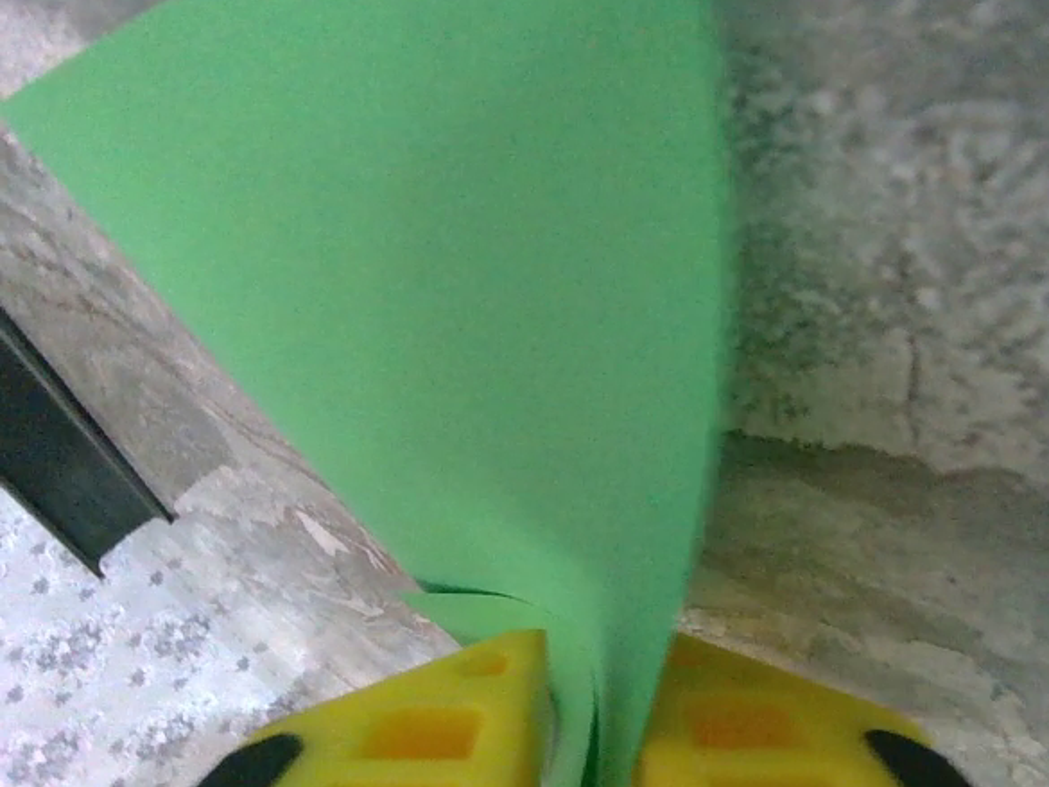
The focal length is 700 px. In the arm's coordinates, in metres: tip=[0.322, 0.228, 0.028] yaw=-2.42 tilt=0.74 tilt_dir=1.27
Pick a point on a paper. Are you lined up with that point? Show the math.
Paper: pixel (486, 285)
Going straight down, the gripper lands at: (633, 594)
Error right in the image ≈ -0.020 m
Error up in the image ≈ 0.047 m
Image right, in the arm's axes = (cos(yaw), sin(yaw)) = (cos(-2.42), sin(-2.42)) = (-0.751, -0.661)
Image up, in the arm's axes = (-sin(yaw), cos(yaw)) = (0.661, -0.751)
Move = error right * image right + error up * image up = -0.020 * (-0.751, -0.661) + 0.047 * (0.661, -0.751) = (0.046, -0.022) m
New position = tip + move = (0.322, 0.228) + (0.046, -0.022) = (0.368, 0.206) m
Length of the move = sqrt(0.046^2 + (-0.022)^2) = 0.051 m
Lined up (within 0.02 m)? 0.051 >= 0.02, so no
